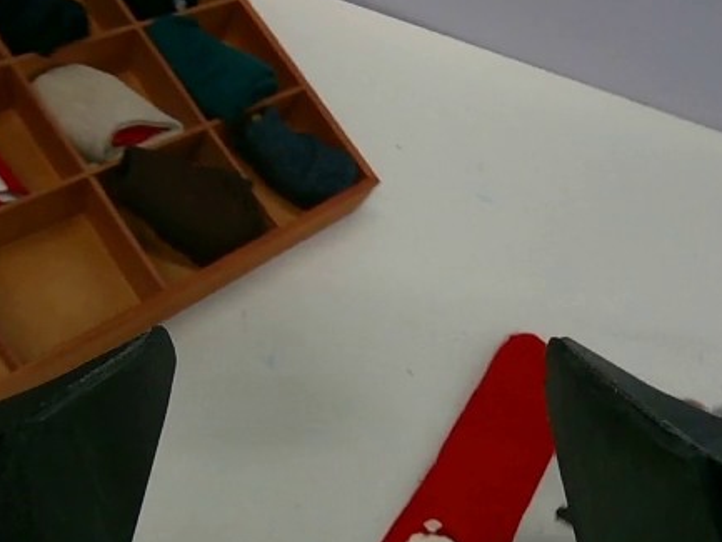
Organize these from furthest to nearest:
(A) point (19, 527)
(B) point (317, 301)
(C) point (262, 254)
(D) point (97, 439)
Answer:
(B) point (317, 301)
(C) point (262, 254)
(D) point (97, 439)
(A) point (19, 527)

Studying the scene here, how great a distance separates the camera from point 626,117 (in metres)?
0.706

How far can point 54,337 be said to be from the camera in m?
0.383

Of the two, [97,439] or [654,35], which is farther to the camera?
[654,35]

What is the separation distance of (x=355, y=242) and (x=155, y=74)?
183 millimetres

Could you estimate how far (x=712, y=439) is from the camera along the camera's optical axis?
85mm

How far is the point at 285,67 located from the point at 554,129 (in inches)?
11.88

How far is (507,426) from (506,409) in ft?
0.041

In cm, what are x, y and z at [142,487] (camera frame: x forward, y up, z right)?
(13.3, -4.4, -4.4)

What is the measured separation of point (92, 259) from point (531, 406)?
32.9cm

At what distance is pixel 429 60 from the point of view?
24.04 inches

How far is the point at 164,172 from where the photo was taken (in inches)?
15.40

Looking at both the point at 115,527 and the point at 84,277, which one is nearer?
the point at 115,527

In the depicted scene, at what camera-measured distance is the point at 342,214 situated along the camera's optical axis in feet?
1.595

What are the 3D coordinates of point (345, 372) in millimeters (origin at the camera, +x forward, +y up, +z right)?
(455, -71, -10)

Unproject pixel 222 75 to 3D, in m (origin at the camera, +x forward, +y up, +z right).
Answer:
(0.434, 0.129, -0.091)

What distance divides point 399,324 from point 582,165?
28.8 centimetres

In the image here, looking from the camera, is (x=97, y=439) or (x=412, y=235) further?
(x=412, y=235)

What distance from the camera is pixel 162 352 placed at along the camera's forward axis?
5.71 inches

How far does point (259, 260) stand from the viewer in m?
0.441

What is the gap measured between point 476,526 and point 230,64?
1.157 feet

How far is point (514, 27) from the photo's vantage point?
0.628 m

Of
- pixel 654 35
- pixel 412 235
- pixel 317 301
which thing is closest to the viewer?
pixel 317 301
